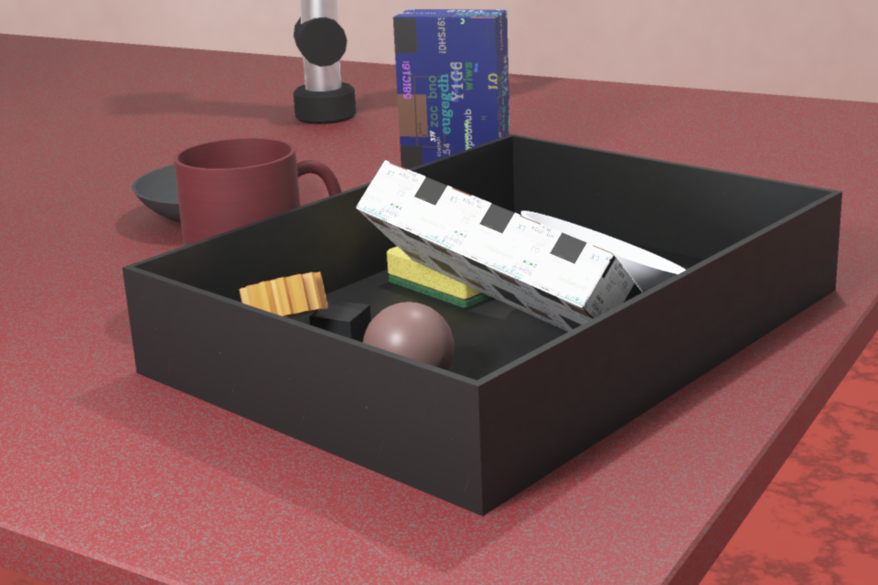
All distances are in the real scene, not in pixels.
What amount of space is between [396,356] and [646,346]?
16.4 centimetres

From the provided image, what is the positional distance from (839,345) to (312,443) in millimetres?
356

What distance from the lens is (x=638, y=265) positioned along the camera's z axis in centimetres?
86.6

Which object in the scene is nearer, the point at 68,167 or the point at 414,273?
the point at 414,273

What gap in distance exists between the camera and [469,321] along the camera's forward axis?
934 mm

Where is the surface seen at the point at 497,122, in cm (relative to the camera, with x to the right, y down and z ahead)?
(5.1, -14.6, 114.6)

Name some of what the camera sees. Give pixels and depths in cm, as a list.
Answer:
- box (496, 249): 83.6 cm

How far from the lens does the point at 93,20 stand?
314.0 cm

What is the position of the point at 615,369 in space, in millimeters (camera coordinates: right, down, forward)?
(101, 44, 761)

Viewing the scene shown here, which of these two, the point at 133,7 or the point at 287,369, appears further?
the point at 133,7

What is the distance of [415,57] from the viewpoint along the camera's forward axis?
1.147 metres

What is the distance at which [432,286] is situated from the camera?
975 millimetres

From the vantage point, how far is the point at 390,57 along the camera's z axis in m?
3.497

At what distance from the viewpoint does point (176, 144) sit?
56.85 inches

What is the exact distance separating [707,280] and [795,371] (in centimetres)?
8.6

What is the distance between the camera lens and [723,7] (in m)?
3.906

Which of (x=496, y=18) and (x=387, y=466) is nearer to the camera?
(x=387, y=466)

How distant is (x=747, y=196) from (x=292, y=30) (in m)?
2.516
